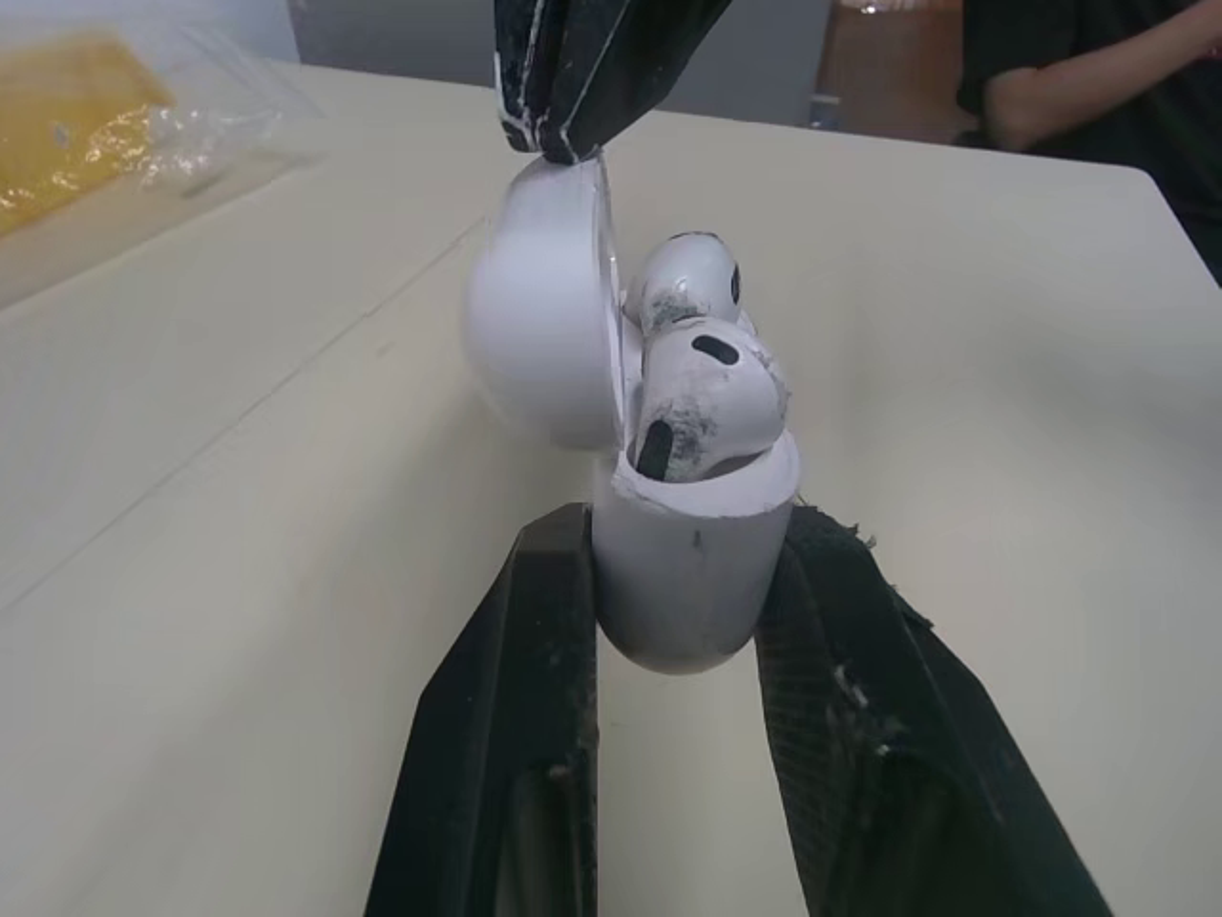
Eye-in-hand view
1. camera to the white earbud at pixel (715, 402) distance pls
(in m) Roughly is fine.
roughly 0.06 meters
